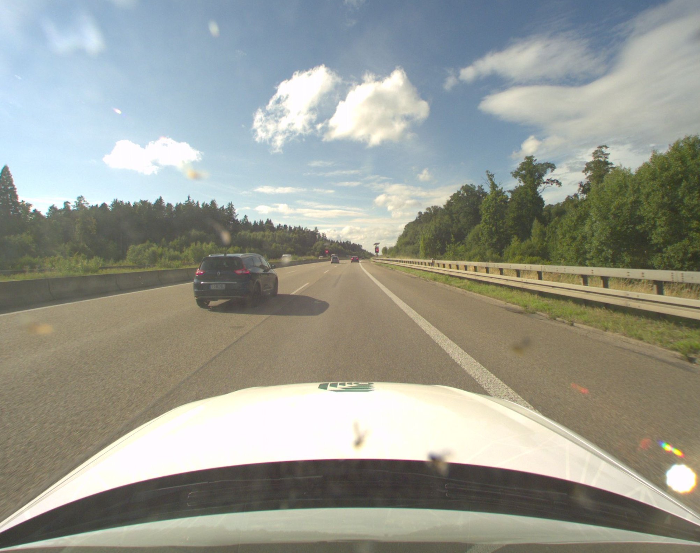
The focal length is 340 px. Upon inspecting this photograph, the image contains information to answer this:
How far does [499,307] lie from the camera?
10.0 meters

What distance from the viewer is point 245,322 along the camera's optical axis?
26.2ft

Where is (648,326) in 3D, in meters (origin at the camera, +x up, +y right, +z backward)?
(-0.89, 5.45, -6.42)

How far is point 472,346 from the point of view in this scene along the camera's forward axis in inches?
224

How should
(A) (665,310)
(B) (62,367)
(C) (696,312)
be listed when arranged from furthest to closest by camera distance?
(A) (665,310)
(C) (696,312)
(B) (62,367)

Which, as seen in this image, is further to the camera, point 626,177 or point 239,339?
point 626,177

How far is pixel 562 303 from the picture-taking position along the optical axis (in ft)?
30.4

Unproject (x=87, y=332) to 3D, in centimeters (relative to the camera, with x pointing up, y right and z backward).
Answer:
(-113, -548, -698)

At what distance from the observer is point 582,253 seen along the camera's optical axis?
90.5ft

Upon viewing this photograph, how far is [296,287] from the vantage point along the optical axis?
55.8ft

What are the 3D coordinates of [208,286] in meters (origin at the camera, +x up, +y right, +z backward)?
(-0.22, -3.45, -8.15)

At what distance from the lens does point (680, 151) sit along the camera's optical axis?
2371 cm

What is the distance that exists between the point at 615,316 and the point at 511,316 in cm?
203

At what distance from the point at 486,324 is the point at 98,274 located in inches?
637

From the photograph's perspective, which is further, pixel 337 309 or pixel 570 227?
pixel 570 227

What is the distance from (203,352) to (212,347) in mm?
350

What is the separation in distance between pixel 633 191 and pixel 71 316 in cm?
3270

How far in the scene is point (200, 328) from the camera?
24.1ft

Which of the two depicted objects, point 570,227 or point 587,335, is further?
point 570,227

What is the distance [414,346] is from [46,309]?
11329mm

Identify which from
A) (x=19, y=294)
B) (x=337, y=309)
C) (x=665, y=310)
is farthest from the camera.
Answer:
(x=19, y=294)

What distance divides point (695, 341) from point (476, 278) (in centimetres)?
944

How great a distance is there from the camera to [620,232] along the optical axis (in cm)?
2531
